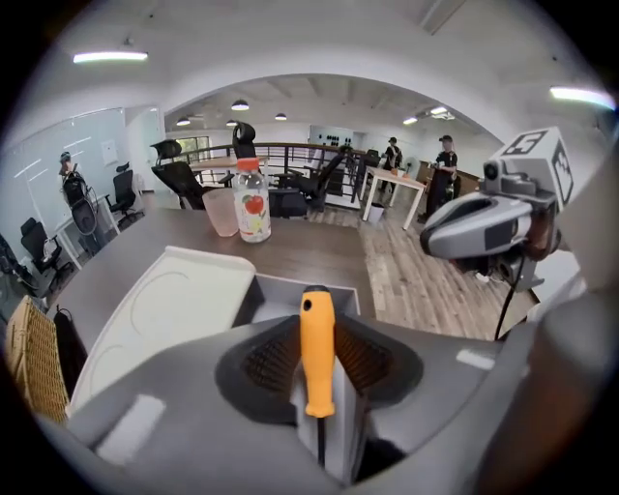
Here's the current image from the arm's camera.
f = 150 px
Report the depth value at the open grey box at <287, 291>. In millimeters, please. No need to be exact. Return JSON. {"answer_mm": 170}
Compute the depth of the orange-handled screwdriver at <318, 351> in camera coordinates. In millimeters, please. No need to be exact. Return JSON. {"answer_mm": 102}
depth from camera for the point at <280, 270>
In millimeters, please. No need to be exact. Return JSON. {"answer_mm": 252}
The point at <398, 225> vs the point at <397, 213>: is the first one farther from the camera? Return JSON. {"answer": false}
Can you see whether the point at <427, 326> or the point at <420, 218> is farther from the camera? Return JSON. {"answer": "point at <420, 218>"}
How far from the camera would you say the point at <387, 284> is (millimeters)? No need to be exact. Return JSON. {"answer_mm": 1172}
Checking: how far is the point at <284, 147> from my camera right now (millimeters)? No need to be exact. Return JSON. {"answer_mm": 2144}
